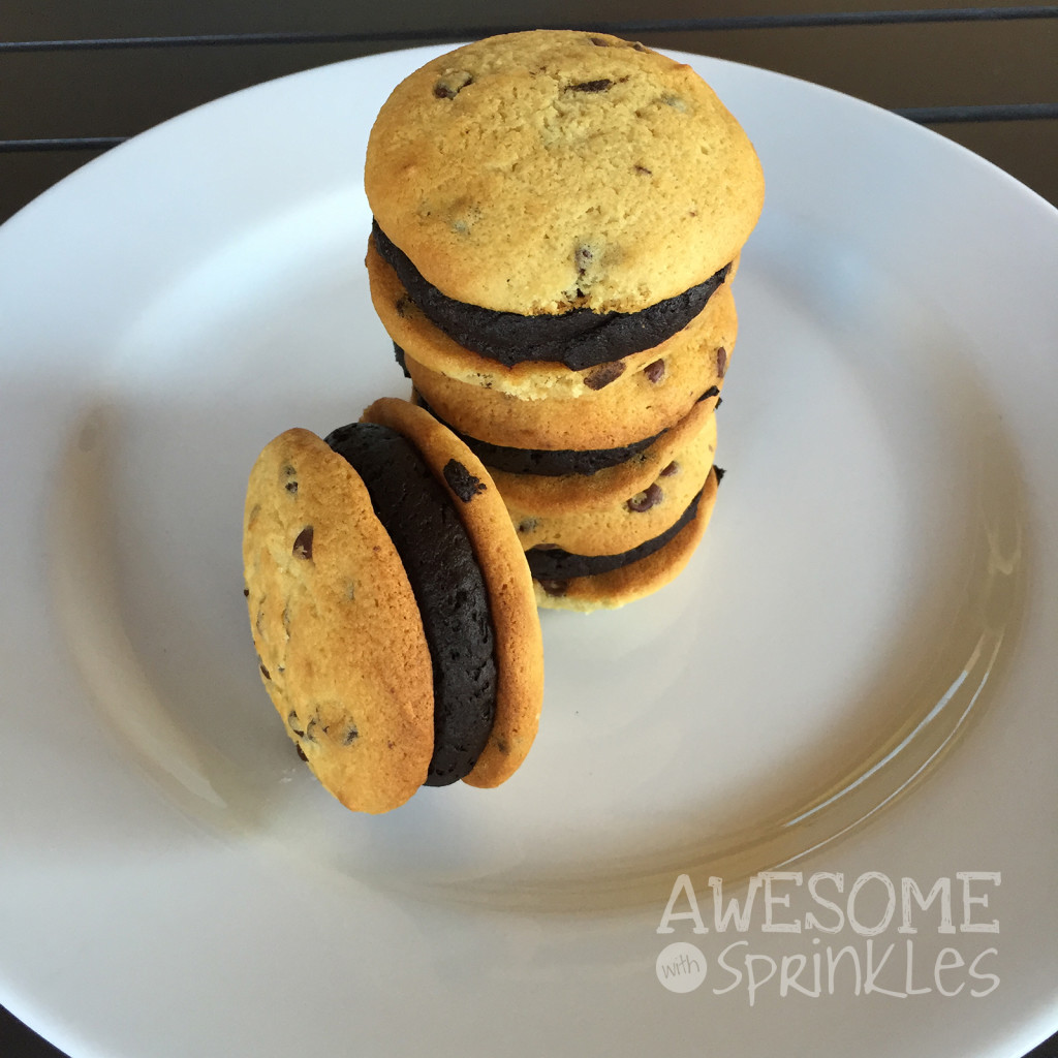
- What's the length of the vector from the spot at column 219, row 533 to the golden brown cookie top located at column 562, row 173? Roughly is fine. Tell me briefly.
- Just about 12 cm.
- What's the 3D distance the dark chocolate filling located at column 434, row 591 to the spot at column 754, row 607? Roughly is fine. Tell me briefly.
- 9 cm or so.
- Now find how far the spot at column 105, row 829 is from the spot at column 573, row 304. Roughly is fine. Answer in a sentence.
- It's about 13 cm.
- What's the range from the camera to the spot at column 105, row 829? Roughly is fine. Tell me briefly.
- Somewhere near 25 cm.
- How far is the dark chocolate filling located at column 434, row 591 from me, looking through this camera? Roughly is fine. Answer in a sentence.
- The camera is 24 cm from the dark chocolate filling located at column 434, row 591.
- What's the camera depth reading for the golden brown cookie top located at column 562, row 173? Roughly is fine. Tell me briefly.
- About 24 cm.
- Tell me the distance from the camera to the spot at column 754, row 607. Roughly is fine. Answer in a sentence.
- That's 30 cm.
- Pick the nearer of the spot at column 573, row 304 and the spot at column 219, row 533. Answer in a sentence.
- The spot at column 573, row 304 is closer to the camera.
